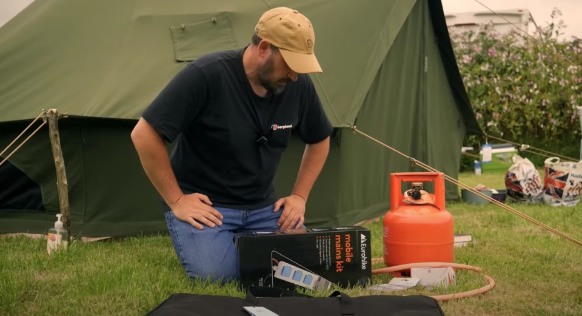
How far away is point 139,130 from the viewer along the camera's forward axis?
2.44m

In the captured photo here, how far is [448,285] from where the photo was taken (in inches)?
99.2

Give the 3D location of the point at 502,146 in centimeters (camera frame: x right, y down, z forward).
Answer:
(251, -14, 771)

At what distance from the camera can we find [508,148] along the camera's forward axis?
25.0 ft

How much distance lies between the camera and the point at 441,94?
5.40 metres

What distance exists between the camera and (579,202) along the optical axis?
16.4 ft

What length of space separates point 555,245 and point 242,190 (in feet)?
5.59

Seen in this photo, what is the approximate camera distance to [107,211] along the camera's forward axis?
3637 mm

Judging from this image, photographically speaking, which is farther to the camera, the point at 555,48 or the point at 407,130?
the point at 555,48

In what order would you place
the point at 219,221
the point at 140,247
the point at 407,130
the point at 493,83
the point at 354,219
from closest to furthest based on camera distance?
the point at 219,221, the point at 140,247, the point at 354,219, the point at 407,130, the point at 493,83

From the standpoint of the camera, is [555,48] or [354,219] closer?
[354,219]

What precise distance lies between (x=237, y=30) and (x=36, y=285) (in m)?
1.98

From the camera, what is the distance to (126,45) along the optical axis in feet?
12.3

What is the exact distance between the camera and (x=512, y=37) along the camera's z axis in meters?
9.00

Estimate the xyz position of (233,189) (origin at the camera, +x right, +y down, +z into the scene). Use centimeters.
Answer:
(-24, 13, 268)

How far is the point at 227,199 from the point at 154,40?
1.48 meters

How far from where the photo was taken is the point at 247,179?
8.84 feet

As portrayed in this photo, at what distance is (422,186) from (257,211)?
725mm

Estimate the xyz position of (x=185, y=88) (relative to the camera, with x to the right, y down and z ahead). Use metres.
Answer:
(-0.40, -0.26, 2.45)

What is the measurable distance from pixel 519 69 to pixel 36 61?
259 inches

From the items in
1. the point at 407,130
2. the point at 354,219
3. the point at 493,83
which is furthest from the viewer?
the point at 493,83

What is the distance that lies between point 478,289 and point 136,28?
8.10ft

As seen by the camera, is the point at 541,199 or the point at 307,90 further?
the point at 541,199
